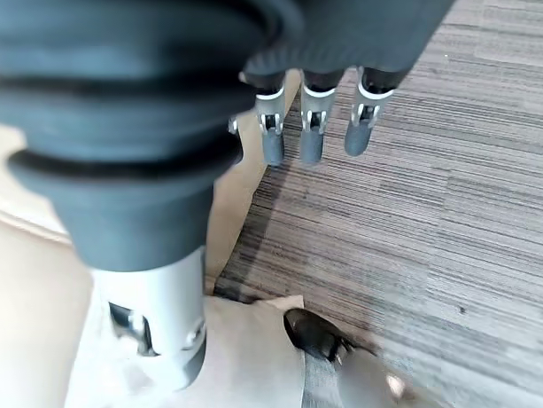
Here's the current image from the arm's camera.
1. What's the z-distance of the spot at x=517, y=273 from the camera (millimeters)? Return JSON.
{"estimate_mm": 525}
2. how much deeper in the frame is the spot at x=352, y=226 than the spot at x=156, y=357
Use millimeters. Return JSON.
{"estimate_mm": 515}
3. Camera distance of the spot at x=294, y=36 (millimeters)? Return JSON.
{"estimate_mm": 67}
4. Work out which of the spot at x=314, y=251 and the spot at x=183, y=225 is closer to the camera. Return JSON.
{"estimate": "spot at x=183, y=225"}
5. Distance of the spot at x=337, y=237 from the lens (millimeters)? Return JSON.
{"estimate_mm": 601}
